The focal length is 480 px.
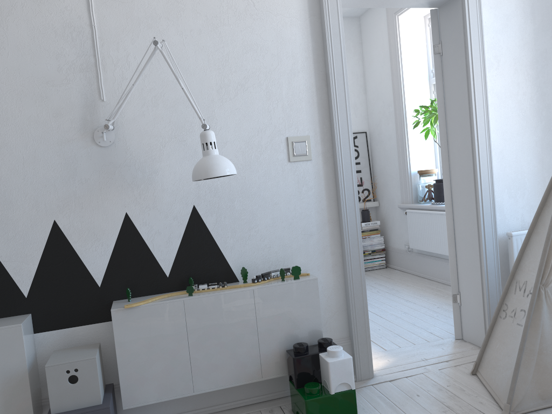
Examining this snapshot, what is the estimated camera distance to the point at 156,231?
7.57 feet

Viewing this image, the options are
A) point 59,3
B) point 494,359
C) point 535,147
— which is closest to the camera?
point 59,3

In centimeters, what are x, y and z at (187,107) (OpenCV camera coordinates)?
(-43, -51, 233)

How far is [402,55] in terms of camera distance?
4844 millimetres

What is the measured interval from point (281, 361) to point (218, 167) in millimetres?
992

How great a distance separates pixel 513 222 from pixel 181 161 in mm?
1981

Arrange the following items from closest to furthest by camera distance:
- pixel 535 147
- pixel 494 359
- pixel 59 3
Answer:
1. pixel 59 3
2. pixel 494 359
3. pixel 535 147

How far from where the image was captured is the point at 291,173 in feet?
8.13

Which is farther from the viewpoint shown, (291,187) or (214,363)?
(291,187)

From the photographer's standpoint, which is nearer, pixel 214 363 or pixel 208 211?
pixel 214 363

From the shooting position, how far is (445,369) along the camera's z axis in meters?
2.62

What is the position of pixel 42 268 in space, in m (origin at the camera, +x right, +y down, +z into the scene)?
(-1.06, 0.26, 2.18)

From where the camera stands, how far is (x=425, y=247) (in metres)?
4.66

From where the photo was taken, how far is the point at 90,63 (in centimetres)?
220

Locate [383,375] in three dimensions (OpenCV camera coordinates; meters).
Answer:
(0.59, 0.90, 2.61)

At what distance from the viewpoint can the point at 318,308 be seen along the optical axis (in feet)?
7.73

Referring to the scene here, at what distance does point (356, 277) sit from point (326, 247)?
0.75ft

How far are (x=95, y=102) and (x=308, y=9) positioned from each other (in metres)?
1.17

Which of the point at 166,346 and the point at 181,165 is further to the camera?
the point at 181,165

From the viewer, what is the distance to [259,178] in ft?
7.99

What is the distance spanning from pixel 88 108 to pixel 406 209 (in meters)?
3.61

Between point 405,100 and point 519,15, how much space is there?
2.05m

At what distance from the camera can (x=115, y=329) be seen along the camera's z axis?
2102 millimetres
